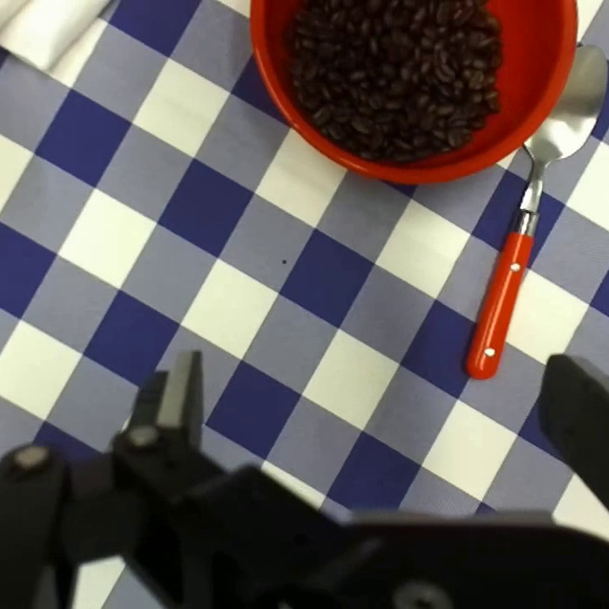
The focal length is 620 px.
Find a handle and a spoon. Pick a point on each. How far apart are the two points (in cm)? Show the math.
Handle: pixel (491, 335), depth ≈ 35.7 cm
Spoon: pixel (562, 134), depth ≈ 36.4 cm
Difference across the image ≈ 12.6 cm
Depth difference = 36.4 − 35.7 = 0.7 cm
Straight-line distance = √(difference across the image² + depth difference²) = √(12.6² + 0.7²) = 12.6 cm
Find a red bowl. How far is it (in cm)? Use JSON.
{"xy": [532, 87], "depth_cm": 33.0}
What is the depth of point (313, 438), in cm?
36.2
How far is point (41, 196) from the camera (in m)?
0.36
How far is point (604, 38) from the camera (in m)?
0.37
